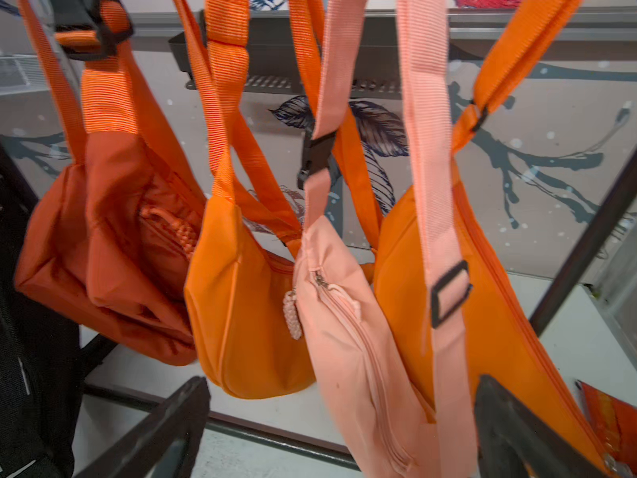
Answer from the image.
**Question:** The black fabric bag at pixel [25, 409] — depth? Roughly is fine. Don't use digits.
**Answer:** twenty-six centimetres

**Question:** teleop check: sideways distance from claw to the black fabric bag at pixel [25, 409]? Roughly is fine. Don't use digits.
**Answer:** thirty-one centimetres to the left

